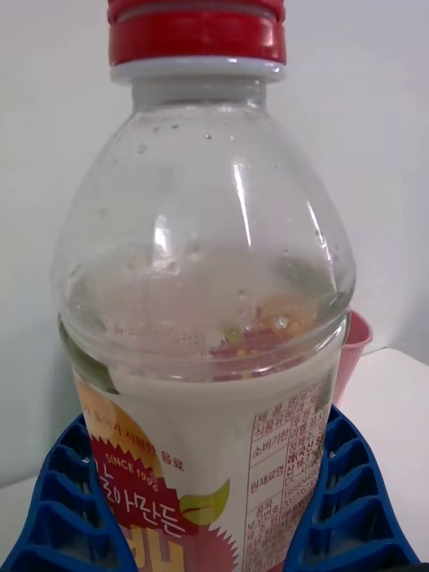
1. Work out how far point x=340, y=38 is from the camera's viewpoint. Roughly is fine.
approximately 15 inches
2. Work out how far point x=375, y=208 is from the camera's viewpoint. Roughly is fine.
approximately 23 inches
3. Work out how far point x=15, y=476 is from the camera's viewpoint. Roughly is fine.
approximately 15 inches
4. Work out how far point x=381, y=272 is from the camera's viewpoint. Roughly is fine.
approximately 28 inches
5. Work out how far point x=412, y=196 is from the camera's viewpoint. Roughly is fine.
approximately 25 inches
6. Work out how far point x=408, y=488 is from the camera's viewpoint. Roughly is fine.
approximately 19 inches
